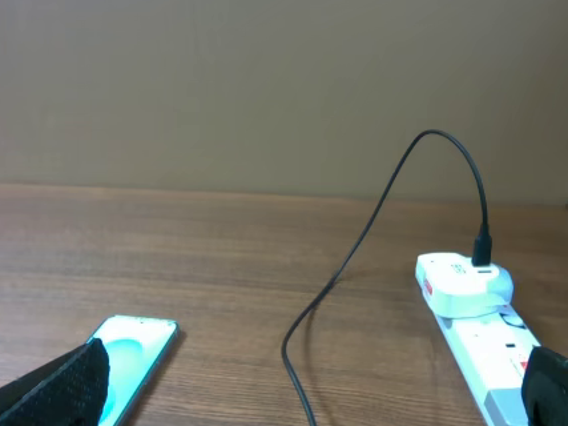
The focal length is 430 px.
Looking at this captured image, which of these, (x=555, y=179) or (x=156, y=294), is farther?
(x=555, y=179)

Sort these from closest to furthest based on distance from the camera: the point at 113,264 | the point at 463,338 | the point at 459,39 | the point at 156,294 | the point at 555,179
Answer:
the point at 463,338 → the point at 156,294 → the point at 113,264 → the point at 459,39 → the point at 555,179

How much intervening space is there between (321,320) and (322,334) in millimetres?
19

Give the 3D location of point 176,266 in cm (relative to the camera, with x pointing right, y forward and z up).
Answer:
(-11.6, 48.0, -5.9)

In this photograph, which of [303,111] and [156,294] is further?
[303,111]

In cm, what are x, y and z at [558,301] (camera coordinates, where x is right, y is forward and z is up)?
(27.0, 40.4, -8.7)

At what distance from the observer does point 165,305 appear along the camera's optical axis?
1.379 ft

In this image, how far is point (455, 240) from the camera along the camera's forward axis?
51.6 centimetres

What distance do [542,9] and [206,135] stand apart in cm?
46.5

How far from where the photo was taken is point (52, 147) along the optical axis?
0.686m

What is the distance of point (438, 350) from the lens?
353 mm

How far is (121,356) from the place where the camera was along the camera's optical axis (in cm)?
35.0

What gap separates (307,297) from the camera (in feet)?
1.394

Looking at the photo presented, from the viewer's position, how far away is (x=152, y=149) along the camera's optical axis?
66.1cm

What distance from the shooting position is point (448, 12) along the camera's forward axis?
20.14 inches

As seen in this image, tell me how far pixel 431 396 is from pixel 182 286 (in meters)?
0.257

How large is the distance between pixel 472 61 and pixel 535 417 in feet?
1.766

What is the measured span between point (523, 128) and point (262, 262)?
0.393 m

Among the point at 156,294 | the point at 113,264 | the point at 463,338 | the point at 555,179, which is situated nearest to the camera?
the point at 463,338

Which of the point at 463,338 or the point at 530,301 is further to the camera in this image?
the point at 530,301

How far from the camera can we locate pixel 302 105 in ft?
1.947

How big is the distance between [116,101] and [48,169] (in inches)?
6.81

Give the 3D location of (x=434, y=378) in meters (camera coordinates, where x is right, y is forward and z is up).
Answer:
(0.117, 0.327, -0.128)
